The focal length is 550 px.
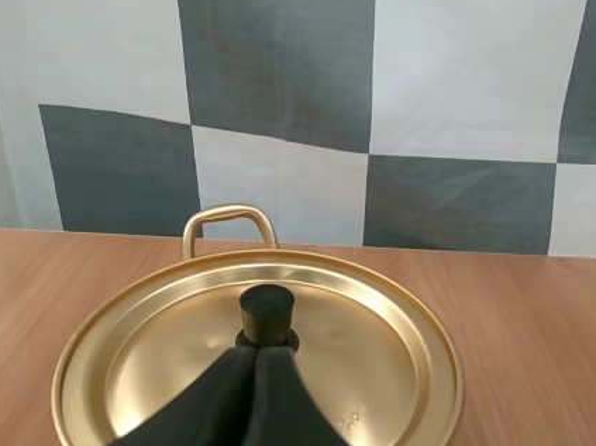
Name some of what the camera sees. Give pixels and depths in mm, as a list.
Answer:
- lid (344,366): 243 mm
- pot (450,390): 222 mm

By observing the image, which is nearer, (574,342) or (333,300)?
(333,300)

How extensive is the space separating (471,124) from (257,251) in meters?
0.226

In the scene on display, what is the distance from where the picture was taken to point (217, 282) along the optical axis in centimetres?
29.3

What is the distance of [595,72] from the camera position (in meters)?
0.416

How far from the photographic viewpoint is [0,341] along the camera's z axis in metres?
0.351

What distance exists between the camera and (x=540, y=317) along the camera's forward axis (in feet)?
1.234

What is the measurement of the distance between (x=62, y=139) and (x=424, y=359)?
41.9 cm

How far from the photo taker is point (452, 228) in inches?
17.96

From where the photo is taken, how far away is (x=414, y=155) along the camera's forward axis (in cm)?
44.3

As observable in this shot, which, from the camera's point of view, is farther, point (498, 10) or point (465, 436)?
point (498, 10)

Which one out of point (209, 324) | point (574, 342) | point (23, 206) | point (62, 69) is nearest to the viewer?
point (209, 324)

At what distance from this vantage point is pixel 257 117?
1.497ft

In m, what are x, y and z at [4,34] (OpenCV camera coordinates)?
(-0.255, -0.165, 0.486)

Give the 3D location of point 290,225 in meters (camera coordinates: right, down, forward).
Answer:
(-0.006, 0.003, 0.490)

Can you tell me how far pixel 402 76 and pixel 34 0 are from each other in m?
0.312

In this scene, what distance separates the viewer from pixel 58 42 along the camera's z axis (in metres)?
0.477

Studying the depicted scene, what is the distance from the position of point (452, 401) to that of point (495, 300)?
0.197 meters
